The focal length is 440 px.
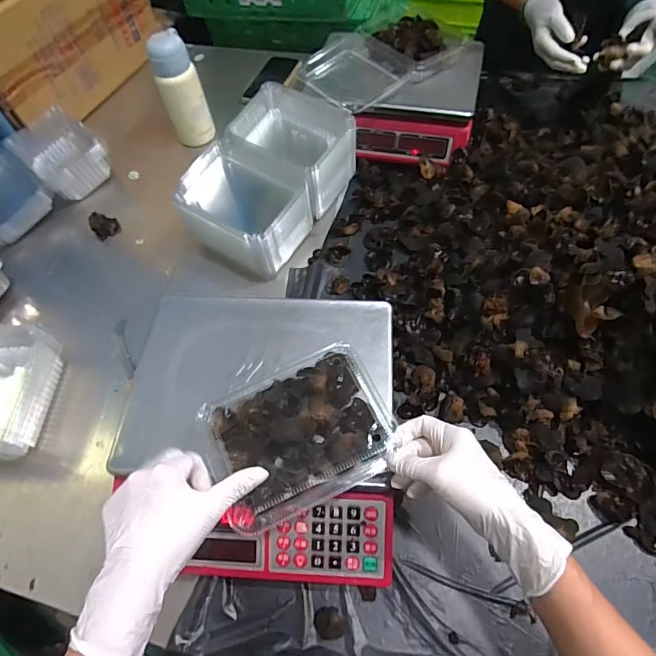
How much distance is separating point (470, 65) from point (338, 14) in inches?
13.16

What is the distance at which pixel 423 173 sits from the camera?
715 millimetres

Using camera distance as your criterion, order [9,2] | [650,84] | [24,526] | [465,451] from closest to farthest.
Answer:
[465,451]
[24,526]
[9,2]
[650,84]

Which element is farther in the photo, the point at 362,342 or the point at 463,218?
the point at 463,218

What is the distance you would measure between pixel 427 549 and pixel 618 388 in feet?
0.947

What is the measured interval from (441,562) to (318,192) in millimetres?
537

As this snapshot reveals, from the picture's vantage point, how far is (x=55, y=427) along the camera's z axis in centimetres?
59.3

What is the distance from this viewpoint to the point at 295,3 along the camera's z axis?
926 mm

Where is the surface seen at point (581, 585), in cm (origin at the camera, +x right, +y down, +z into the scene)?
(18.2, 18.5, 31.3)

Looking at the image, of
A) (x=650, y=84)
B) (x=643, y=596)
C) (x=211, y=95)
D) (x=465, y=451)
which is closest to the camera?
(x=465, y=451)

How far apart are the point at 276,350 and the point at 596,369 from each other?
0.389 meters

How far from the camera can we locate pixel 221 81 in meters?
1.092

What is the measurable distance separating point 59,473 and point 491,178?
769mm

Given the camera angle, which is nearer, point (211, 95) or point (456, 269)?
point (456, 269)

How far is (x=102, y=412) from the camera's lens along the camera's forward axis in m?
0.594

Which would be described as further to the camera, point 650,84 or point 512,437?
point 650,84

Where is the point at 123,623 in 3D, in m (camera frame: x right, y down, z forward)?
(-0.137, 0.198, 0.292)

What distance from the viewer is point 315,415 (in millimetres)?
422

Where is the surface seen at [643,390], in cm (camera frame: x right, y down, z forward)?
(36.3, 7.2, 50.2)

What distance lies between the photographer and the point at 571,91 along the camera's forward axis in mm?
835

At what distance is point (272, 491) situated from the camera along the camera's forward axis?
403 mm

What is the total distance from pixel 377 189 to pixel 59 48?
0.669 m

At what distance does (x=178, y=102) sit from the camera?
792 mm
